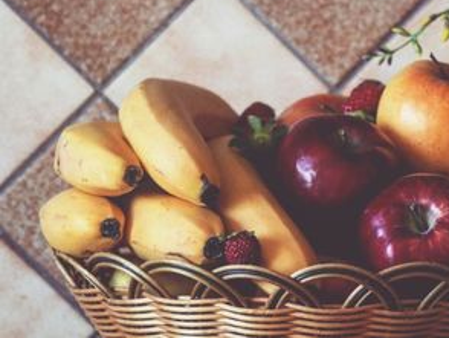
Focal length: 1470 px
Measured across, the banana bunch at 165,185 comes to 6.3 in.
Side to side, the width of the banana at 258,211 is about 1.3 in.
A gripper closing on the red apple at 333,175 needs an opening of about 2.7 in.
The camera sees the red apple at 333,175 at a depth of 34.8 in.
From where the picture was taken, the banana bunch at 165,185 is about 33.9 in away.
